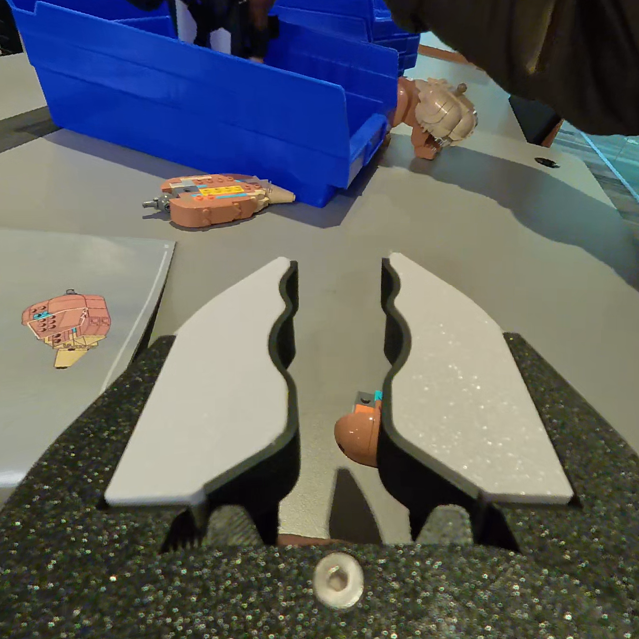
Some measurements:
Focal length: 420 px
Work out how much farther the surface at (107, 280) lies from the camera than the surface at (43, 350) does.
6.0 cm
Give me the depth of the surface at (484, 373).
8.3 cm
Depth reading at the surface at (426, 19)?
39.9 cm
Estimate, in the real 3D scene, the distance from the surface at (484, 373) to the surface at (43, 350).
18.2 cm
Estimate the distance between the camera and the surface at (342, 417).
20.9 cm
Which lies at a shorter distance from the camera: the surface at (54, 312) or the surface at (431, 498)?
the surface at (431, 498)
Please compute the straight-line distance between the surface at (342, 417) and the surface at (54, 312).
15.0 cm
